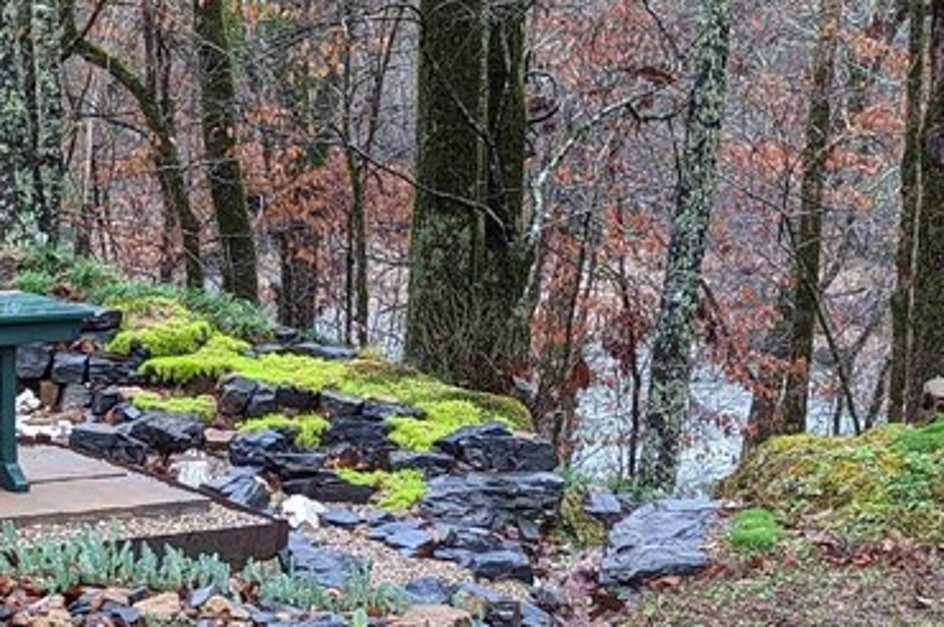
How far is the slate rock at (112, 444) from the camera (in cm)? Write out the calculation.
Edges: (69, 432), (148, 454)
True size ≈ 33.8 cm
Size in pixels = √((148 − 69)² + (454 − 432)²) = 82 px
Focal length ≈ 1720 px
Distance from the camera = focal length × true size ÷ size in pixels = 1720 × 33.8 ÷ 82 = 709.0 cm
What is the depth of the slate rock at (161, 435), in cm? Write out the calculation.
Edges: (128, 428), (204, 440)
True size ≈ 32.8 cm
Size in pixels = √((204 − 128)² + (440 − 428)²) = 77 px
Distance from the camera = focal length × true size ÷ size in pixels = 1720 × 32.8 ÷ 77 = 732.7 cm
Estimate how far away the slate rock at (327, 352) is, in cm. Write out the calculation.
Edges: (289, 347), (357, 356)
True size ≈ 35.5 cm
Size in pixels = √((357 − 289)² + (356 − 347)²) = 69 px
Distance from the camera = focal length × true size ÷ size in pixels = 1720 × 35.5 ÷ 69 = 884.9 cm
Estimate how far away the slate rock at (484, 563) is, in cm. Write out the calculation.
Edges: (434, 556), (533, 565)
True size ≈ 35.6 cm
Size in pixels = √((533 − 434)² + (565 − 556)²) = 99 px
Distance from the camera = focal length × true size ÷ size in pixels = 1720 × 35.6 ÷ 99 = 618.5 cm
